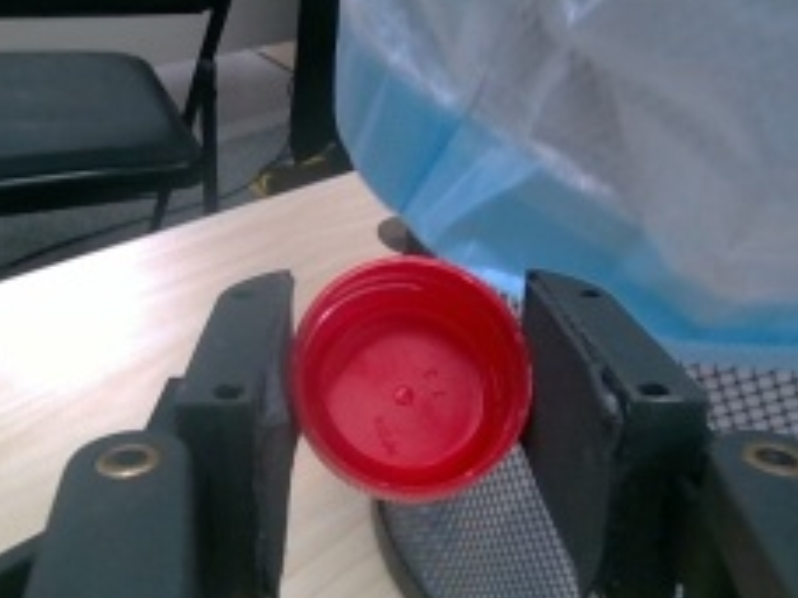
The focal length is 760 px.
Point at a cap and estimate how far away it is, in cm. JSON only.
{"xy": [407, 379], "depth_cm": 10.1}
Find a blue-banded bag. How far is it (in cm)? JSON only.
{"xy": [715, 92], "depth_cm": 11.7}
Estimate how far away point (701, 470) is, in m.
0.073
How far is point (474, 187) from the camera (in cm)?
16.2
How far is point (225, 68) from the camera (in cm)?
231.6
